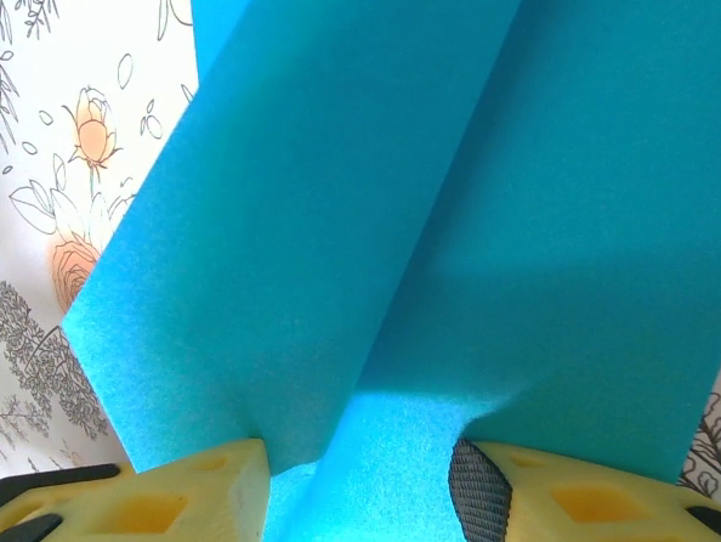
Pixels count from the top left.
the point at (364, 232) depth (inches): 3.1
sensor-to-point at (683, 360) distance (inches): 2.8
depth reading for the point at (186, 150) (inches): 2.9
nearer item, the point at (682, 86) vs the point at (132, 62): point at (682, 86)
